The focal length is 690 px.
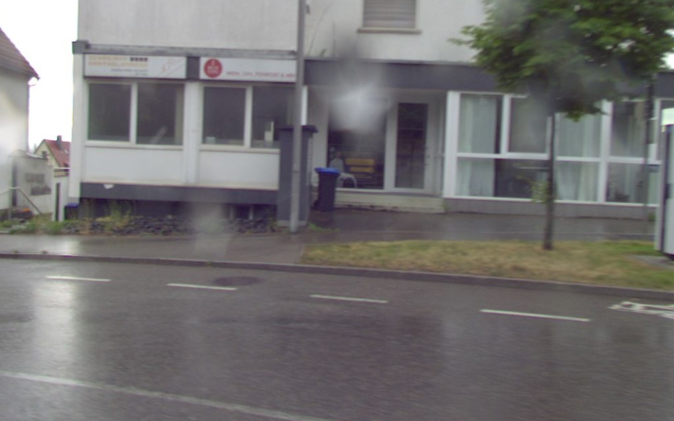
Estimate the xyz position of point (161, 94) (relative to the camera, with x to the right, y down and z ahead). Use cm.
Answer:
(-415, -264, 1597)

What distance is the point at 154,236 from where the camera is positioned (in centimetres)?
1353

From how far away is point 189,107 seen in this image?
52.4 ft

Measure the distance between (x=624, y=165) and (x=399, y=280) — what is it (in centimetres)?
1114

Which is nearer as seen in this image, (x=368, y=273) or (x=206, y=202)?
(x=368, y=273)

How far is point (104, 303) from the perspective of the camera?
16.1 m

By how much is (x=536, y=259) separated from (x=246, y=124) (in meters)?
8.41

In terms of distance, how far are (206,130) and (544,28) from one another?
883cm

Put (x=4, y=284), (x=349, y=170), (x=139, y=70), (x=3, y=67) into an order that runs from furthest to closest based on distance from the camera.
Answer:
(x=3, y=67) > (x=349, y=170) > (x=139, y=70) > (x=4, y=284)

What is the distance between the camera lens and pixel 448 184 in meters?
17.8

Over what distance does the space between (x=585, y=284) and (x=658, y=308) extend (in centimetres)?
91

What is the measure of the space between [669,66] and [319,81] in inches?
309

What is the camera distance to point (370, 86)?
1597cm

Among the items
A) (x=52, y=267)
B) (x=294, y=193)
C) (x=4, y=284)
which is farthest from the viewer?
(x=294, y=193)

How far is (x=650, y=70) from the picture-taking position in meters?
9.86

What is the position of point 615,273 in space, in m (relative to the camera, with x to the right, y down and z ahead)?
(3.32, 0.73, 8.72)

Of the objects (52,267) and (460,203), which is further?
(460,203)

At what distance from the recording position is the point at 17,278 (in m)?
9.67

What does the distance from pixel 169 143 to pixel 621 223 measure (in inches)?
414

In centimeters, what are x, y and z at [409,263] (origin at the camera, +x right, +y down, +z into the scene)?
(99, 70, 975)

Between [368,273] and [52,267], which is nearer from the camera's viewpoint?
[368,273]

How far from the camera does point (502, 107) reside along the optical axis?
16.1 metres

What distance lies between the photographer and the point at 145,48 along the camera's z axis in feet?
52.8
